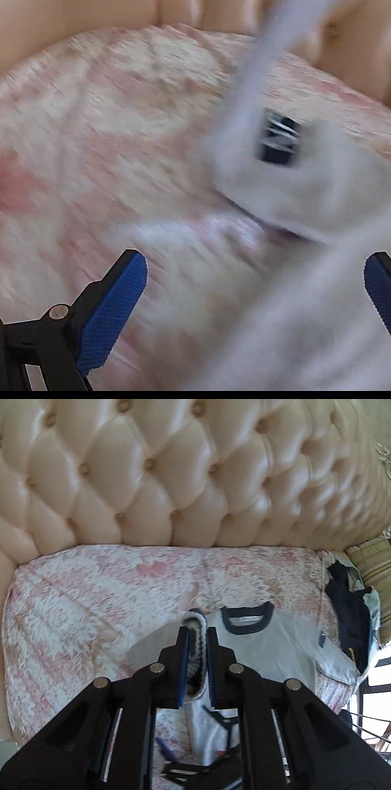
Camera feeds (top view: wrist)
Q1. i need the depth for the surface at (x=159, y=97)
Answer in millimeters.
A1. 280 millimeters.

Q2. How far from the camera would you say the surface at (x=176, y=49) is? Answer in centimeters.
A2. 38.1 centimeters.

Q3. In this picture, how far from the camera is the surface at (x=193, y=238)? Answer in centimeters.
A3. 17.3 centimeters.

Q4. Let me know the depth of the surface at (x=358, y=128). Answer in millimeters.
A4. 285 millimeters.

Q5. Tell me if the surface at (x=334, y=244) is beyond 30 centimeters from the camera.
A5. No.

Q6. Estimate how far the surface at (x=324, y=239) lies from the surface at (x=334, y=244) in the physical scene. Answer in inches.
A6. 0.3 inches.

